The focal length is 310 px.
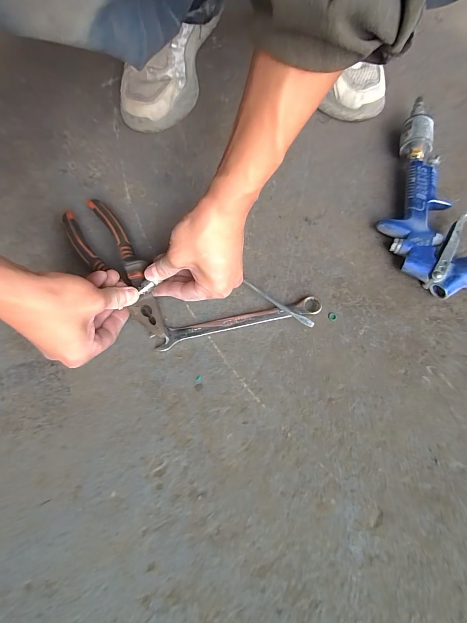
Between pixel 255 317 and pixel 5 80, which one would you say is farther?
pixel 5 80

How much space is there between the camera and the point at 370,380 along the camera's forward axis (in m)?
0.314

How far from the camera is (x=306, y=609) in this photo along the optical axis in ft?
0.815

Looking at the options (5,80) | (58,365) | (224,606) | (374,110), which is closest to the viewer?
(224,606)

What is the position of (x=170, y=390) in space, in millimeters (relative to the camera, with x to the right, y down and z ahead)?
(-64, 80, 315)

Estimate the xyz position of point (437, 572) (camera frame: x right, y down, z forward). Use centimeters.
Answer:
(16.6, 21.2, 25.4)

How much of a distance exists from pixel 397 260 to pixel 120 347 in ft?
1.066

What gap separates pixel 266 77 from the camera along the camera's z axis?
212 mm

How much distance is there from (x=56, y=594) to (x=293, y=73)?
0.433 meters

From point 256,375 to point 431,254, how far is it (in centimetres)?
22.9

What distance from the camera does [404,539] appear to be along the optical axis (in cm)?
26.3

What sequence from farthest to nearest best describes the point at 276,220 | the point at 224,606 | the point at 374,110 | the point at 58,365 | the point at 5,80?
1. the point at 5,80
2. the point at 374,110
3. the point at 276,220
4. the point at 58,365
5. the point at 224,606

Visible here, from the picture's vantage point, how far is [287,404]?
307 mm

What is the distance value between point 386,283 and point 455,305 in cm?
7.5

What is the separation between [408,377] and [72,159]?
1.650 ft

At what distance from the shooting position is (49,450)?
298mm

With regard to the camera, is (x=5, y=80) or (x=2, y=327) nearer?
(x=2, y=327)

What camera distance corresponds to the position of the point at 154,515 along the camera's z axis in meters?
0.275

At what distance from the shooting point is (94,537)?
0.269 meters

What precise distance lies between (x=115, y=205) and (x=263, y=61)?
0.261 m

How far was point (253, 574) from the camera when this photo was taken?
0.849 ft

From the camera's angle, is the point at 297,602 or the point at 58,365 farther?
the point at 58,365

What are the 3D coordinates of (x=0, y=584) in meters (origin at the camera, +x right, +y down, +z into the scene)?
(-0.195, 0.229, 0.261)
